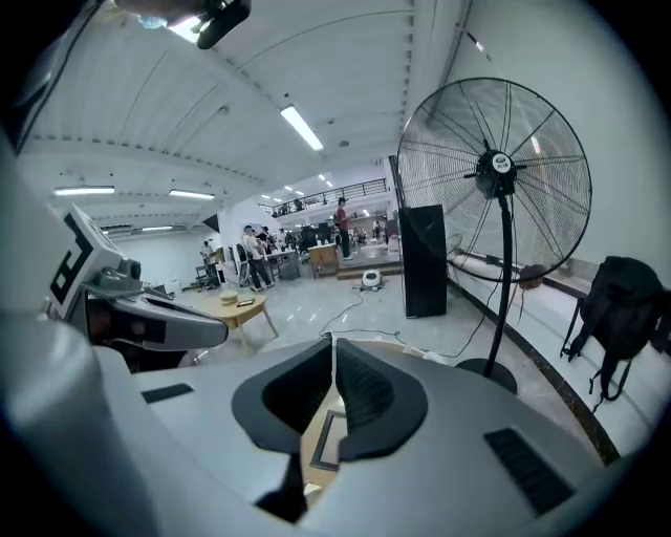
(1) What depth does the camera see the spot at pixel <223, 150> at? [centimetres]
Solution: 220
(2) Which is further into the scene, the spot at pixel <477, 308> or the spot at pixel <315, 260>?
Solution: spot at pixel <315, 260>
(3) I'd like the distance from the camera to the spot at pixel <286, 326>. [centimetres]
Solution: 178
